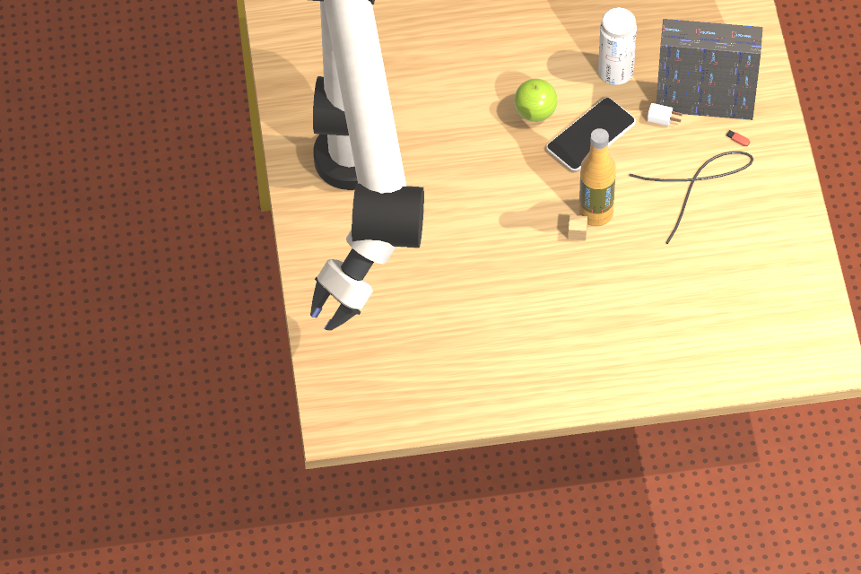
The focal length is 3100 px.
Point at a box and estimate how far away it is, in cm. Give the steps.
Position in the image: (708, 68)
Edges: (659, 65), (758, 73)
Apparent span = sqrt((758 - 659)^2 + (73 - 65)^2) = 99 px
Real span: about 17.1 cm
Depth = focal length * real span / apparent span = 3100 * 17.1 / 99 = 535.5 cm
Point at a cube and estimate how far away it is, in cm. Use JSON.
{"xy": [578, 228], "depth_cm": 533.7}
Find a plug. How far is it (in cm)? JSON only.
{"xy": [662, 115], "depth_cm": 546.1}
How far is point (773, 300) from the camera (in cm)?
528.9
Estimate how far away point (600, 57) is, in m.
5.494
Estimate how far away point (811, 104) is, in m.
6.543
